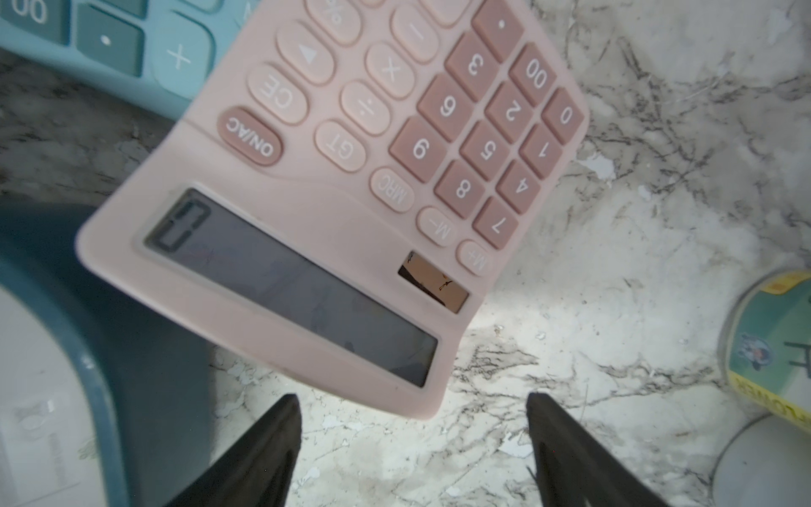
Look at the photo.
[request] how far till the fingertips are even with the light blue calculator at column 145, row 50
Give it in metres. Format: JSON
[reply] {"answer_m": 0.045}
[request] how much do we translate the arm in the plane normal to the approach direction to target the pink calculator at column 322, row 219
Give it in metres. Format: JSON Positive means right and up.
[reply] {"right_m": -0.026, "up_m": 0.059}
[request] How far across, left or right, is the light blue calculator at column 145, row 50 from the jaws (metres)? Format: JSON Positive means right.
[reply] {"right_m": -0.085}
